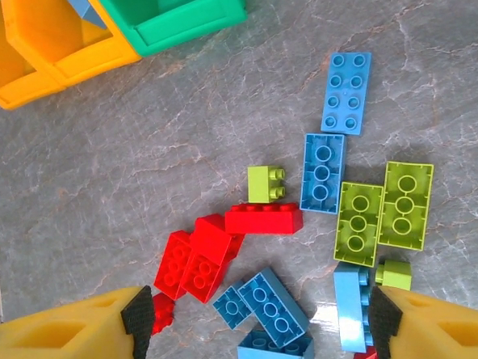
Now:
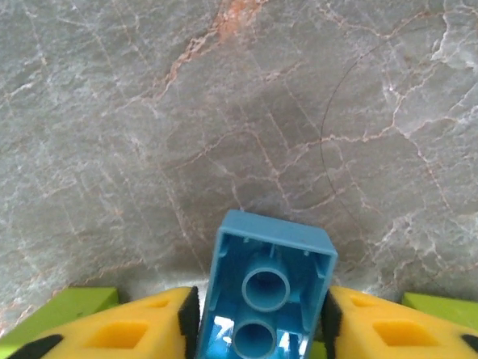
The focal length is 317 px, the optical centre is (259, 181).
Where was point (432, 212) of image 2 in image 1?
[406, 129]
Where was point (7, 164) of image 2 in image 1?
[246, 121]
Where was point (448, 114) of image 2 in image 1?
[410, 89]
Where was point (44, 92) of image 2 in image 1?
[261, 95]
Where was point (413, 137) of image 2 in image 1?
[396, 100]
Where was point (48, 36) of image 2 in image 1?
[264, 76]
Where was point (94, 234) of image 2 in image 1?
[273, 145]
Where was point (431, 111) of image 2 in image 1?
[403, 89]
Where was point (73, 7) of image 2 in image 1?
[273, 66]
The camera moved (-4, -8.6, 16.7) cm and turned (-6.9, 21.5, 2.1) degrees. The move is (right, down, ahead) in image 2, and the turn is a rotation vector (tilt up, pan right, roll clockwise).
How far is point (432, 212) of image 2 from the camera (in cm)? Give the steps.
In image 1: (406, 129)
Lens distortion: small
Corrected for the turn = (406, 129) rotated by (6.9, -21.5, -2.1) degrees = (277, 92)
Parallax in x = 277 - 432 = -155 px
Pixels from centre = 277 - 259 = 18 px
Depth = (focal length · move right - pixels from centre · move ahead) / parallax = (317 · (-4) - 18 · 16.7) / (-155) = (-1268 - 300.6) / (-155) = -1568.6 / (-155) = 10.1 cm
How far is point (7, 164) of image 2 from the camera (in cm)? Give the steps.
In image 1: (246, 121)
Lens distortion: small
Corrected for the turn = (246, 121) rotated by (6.9, -21.5, -2.1) degrees = (113, 75)
Parallax in x = 113 - 7 = 106 px
Pixels from centre = 113 - 259 = -146 px
Depth = (focal length · move right - pixels from centre · move ahead) / parallax = (317 · (-4) - (-146) · 16.7) / 106 = (-1268 - (-2438.2)) / 106 = 1170.2 / 106 = 11.0 cm
